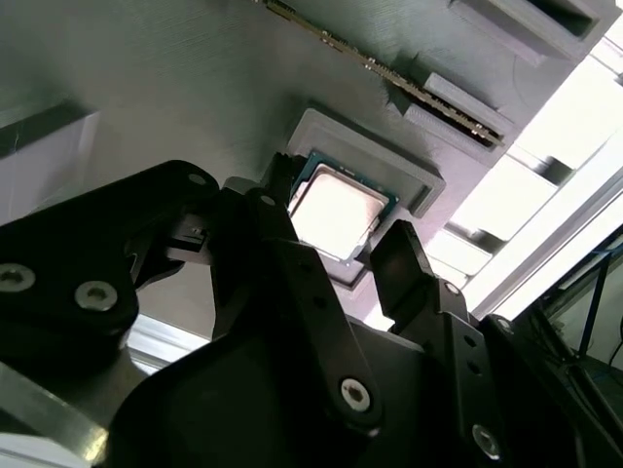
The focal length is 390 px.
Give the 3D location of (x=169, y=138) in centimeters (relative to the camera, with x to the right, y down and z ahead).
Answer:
(-5.4, -3.6, 14.7)

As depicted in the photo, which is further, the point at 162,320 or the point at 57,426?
the point at 162,320

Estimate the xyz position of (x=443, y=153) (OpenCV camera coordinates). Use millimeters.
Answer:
(50, -30, 145)

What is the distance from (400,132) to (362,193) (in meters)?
0.027

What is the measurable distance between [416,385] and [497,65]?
108mm

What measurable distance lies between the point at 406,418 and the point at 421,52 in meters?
0.111

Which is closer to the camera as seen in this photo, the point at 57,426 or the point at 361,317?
the point at 57,426

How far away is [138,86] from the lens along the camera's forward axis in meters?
0.137

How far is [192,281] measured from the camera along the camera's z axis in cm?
18.3

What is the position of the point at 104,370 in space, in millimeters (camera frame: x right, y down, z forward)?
(-34, 22, 62)

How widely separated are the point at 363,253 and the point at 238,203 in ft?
0.225

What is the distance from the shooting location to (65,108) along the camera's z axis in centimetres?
13.9

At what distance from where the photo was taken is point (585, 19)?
4.04 inches

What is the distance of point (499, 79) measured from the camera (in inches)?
5.16

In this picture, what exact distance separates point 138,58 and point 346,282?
0.383 feet

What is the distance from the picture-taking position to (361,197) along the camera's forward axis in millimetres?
142

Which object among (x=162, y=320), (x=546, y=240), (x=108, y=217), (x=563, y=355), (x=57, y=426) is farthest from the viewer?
(x=563, y=355)

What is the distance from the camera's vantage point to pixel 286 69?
132 millimetres

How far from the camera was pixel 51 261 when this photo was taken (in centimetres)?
6.8

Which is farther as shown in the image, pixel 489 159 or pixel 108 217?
pixel 489 159

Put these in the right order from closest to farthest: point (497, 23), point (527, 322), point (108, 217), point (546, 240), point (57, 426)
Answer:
point (57, 426)
point (108, 217)
point (497, 23)
point (546, 240)
point (527, 322)

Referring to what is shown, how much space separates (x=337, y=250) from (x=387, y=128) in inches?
1.99

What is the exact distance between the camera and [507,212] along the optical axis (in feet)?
0.547
